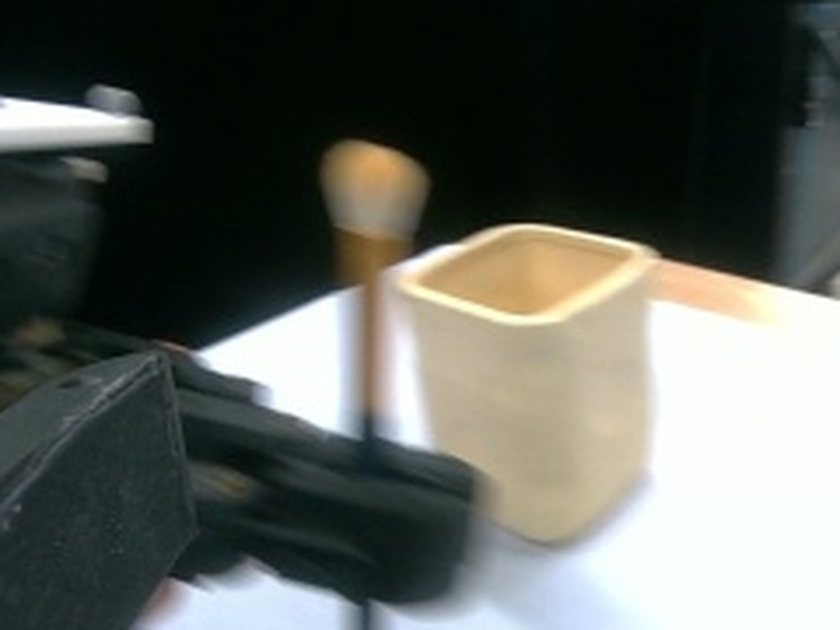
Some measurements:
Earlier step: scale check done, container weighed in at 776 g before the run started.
What size is the cup at x=530, y=379 along its longest edge? Answer: Roughly 13.6 cm
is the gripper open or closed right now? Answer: closed on an object
From where this photo was taken, how far away is the cup at x=530, y=379? Answer: Roughly 27.6 cm
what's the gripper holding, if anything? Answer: a brush, bristles up
Can you estimate how wide the cup at x=530, y=379 actually is? Answer: Roughly 9.5 cm
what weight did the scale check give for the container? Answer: The container weighed 776 g.
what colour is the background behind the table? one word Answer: black
